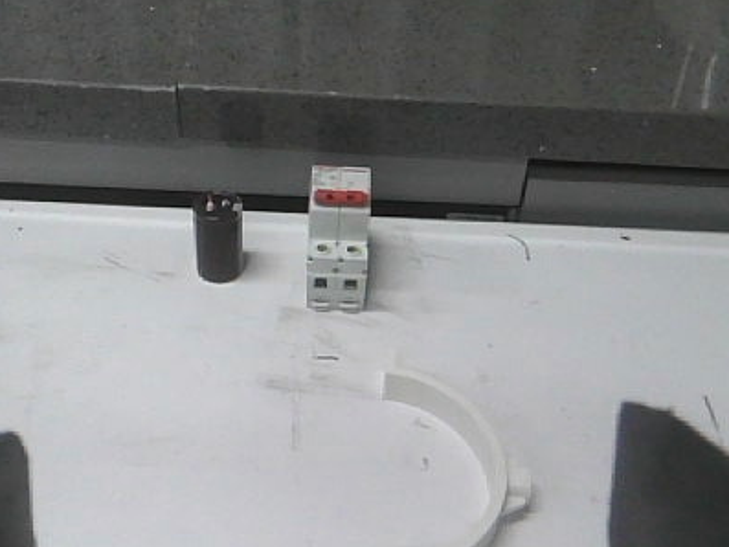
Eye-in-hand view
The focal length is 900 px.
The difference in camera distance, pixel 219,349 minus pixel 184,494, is 7.5cm.
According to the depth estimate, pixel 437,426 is 48.4cm from the camera.
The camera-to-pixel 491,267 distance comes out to 58.5cm.
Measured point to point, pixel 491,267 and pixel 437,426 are 13.9cm apart.
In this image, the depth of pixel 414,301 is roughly 55.5cm.
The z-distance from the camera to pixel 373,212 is 62.7cm.
